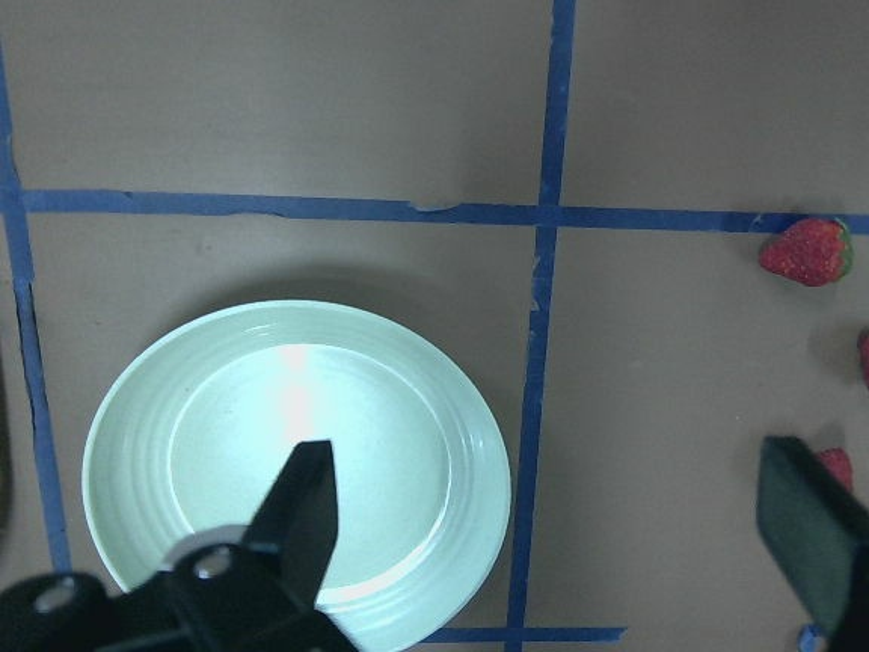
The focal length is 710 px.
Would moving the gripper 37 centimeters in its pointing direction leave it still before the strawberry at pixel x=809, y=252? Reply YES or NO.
NO
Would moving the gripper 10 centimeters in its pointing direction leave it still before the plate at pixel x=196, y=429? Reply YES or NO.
YES
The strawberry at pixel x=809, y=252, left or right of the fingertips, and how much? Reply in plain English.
Measured left/right from the fingertips, the strawberry at pixel x=809, y=252 sits 12.5 centimeters to the right.
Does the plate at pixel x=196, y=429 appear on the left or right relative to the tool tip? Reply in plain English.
Compared with the jaws, the plate at pixel x=196, y=429 is off to the left.
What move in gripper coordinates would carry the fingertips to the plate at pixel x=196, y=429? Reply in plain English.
In the end effector's own frame, reaching the plate at pixel x=196, y=429 takes a move of 15.8 centimeters to the left, 6.5 centimeters down and 16.5 centimeters forward.
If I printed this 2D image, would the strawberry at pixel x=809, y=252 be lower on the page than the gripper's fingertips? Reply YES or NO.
NO.
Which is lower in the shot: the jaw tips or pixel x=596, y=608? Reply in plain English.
In the shot, pixel x=596, y=608 appears lower than the jaw tips.
